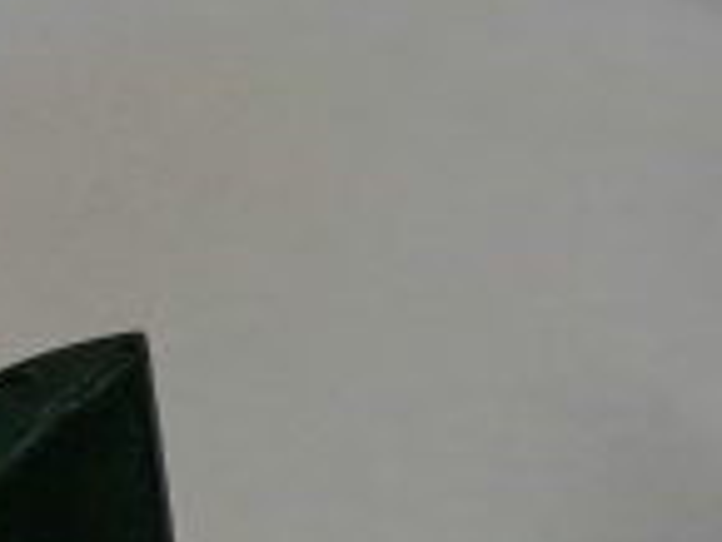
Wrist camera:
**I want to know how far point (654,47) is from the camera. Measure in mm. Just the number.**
221

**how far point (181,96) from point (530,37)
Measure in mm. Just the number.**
86

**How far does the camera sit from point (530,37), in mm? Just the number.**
238

